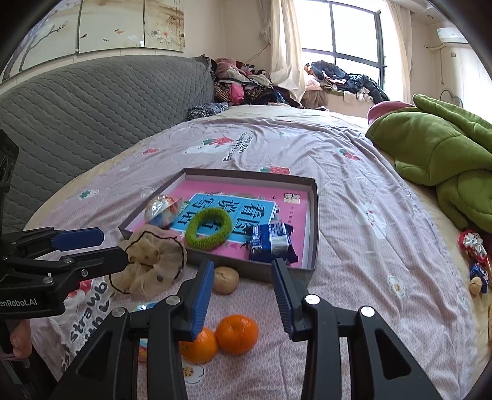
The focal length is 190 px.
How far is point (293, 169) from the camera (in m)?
0.449
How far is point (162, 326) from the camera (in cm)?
6.0
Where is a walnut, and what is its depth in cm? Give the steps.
Pixel: (226, 280)
Opposite edges: (225, 295), (228, 266)
Apparent span = √((228 − 225)² + (295 − 266)²) = 29 px
Physical span ≈ 3.3 cm
Depth = focal length × physical span ÷ apparent span = 190 × 3.3 ÷ 29 = 21.6 cm
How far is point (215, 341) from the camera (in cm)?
14.3
